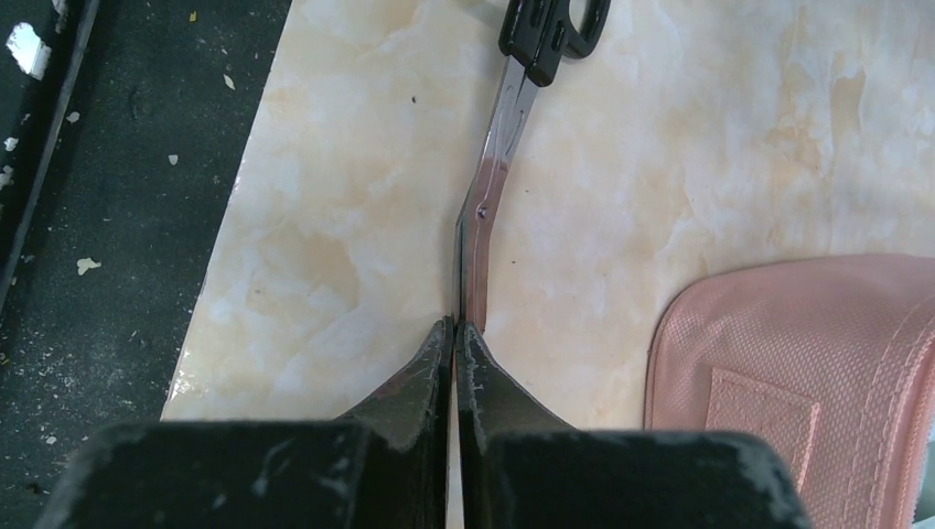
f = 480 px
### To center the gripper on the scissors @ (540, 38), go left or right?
Right.

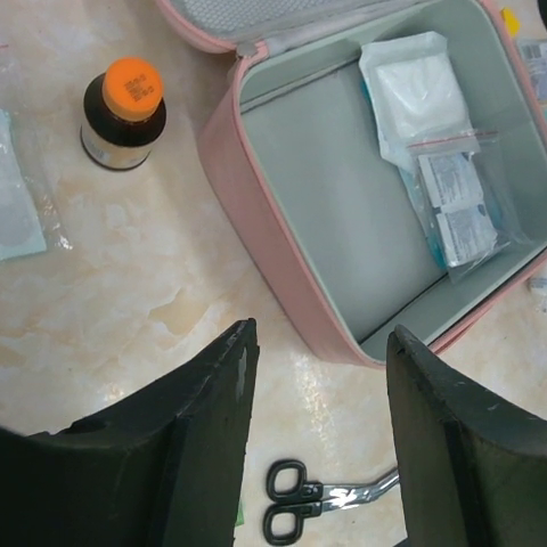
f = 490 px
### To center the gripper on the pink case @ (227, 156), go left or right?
Left.

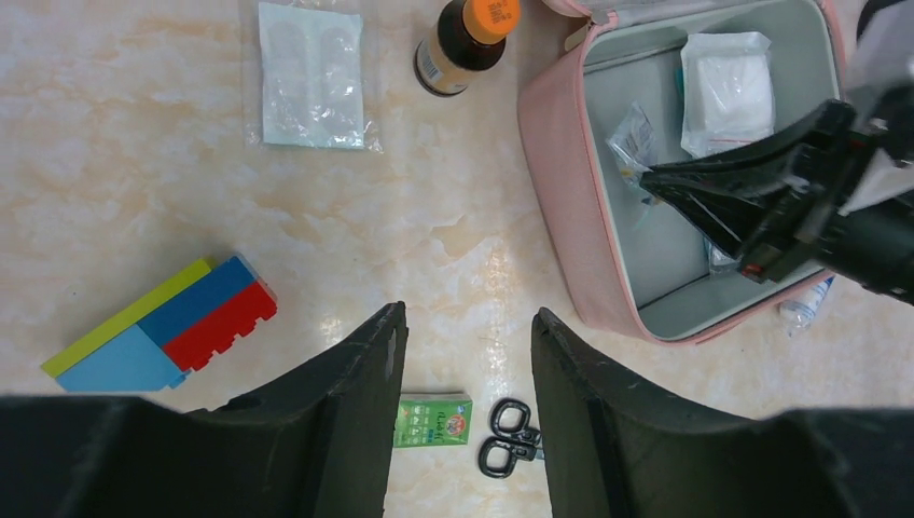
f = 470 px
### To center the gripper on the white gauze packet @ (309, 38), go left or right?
Left.

